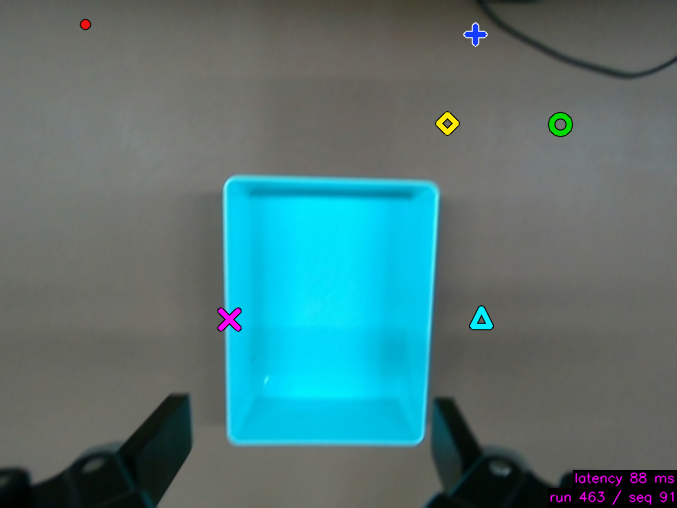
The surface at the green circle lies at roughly 0.551 meters from the camera.
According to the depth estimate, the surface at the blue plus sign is 0.537 meters from the camera.
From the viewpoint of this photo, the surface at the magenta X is 0.474 meters away.
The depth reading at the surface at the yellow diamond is 0.548 meters.
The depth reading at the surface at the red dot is 0.527 meters.
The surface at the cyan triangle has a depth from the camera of 0.578 meters.
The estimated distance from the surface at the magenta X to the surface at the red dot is 0.423 meters.
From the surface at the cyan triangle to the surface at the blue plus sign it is 0.380 meters.
